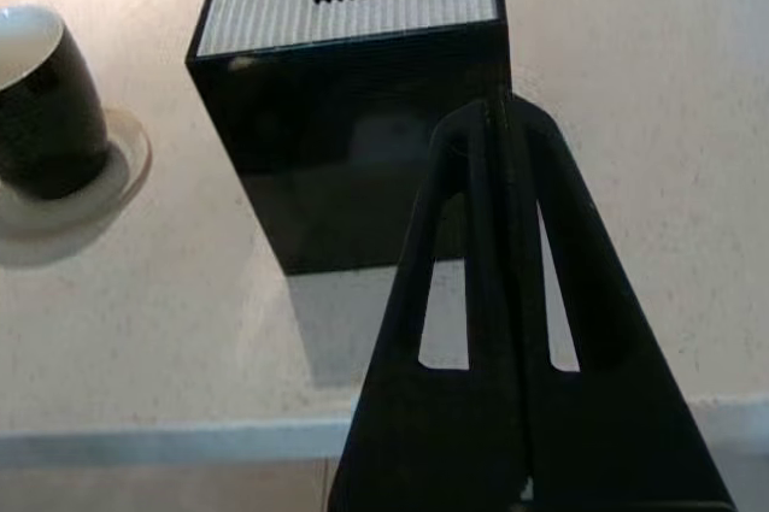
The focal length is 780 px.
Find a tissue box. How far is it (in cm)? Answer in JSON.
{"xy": [351, 56], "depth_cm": 30.2}
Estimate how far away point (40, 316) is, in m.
0.429
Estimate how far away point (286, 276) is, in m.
0.420
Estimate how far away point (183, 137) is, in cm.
51.6
